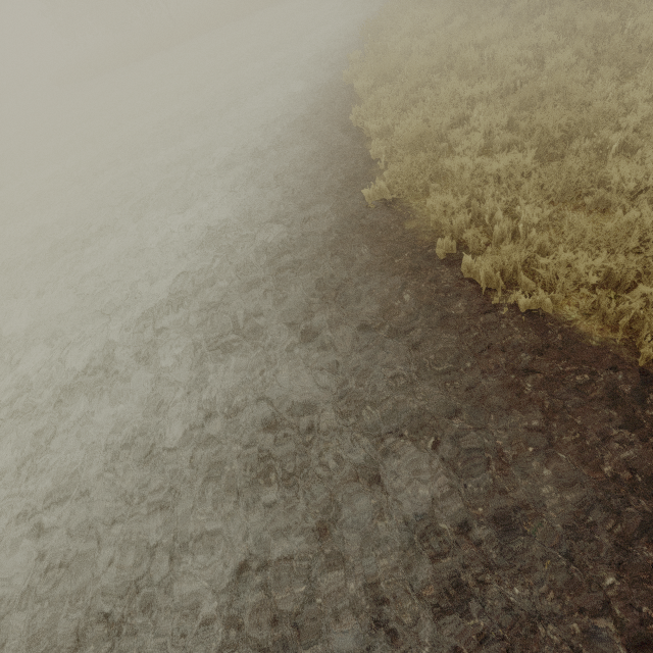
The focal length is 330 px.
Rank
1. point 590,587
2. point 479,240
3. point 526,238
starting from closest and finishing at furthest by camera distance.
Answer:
point 590,587 < point 526,238 < point 479,240

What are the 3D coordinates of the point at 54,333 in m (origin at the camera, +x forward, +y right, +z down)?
(6.68, -5.56, 0.14)

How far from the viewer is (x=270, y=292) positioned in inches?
213

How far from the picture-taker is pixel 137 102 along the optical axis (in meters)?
18.2

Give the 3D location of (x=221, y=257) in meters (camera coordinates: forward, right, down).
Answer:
(6.46, -2.07, -1.36)

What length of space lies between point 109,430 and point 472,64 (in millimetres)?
9808

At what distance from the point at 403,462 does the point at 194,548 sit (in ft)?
7.79

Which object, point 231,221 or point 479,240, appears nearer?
point 479,240

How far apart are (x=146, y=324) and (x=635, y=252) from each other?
728 cm

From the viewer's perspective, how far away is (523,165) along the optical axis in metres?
4.70

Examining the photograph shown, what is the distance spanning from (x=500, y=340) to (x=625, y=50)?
6390 millimetres

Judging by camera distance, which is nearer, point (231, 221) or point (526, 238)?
point (526, 238)

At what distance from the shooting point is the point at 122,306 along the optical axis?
6508mm

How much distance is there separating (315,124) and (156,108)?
11.9 m

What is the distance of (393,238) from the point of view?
527 centimetres

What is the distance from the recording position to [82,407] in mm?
5160

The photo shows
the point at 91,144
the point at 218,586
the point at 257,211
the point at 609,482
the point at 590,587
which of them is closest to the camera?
the point at 590,587

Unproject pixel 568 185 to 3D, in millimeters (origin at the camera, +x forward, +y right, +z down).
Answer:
(4449, 3302, -1926)

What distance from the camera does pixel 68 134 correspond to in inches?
731

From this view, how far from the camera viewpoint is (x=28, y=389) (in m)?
5.84

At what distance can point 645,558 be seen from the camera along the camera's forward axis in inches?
96.0

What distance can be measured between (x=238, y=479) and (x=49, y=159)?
2058cm

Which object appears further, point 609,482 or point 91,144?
point 91,144
